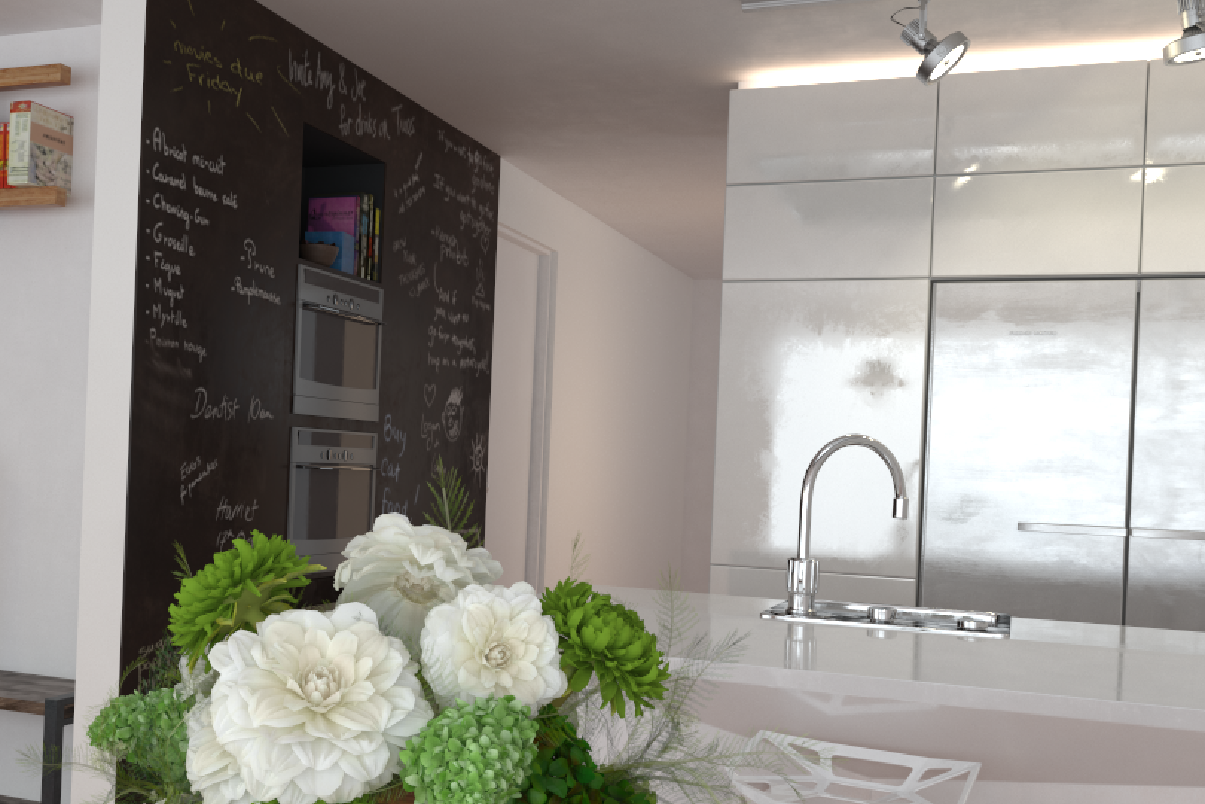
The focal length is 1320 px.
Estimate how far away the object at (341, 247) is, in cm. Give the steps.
Opposite edges: (303, 257), (355, 257)
True size ≈ 17.5 cm
Apparent size = 355 − 303 = 52 px
Depth = focal length × true size ÷ apparent size = 1320 × 17.5 ÷ 52 = 444.2 cm
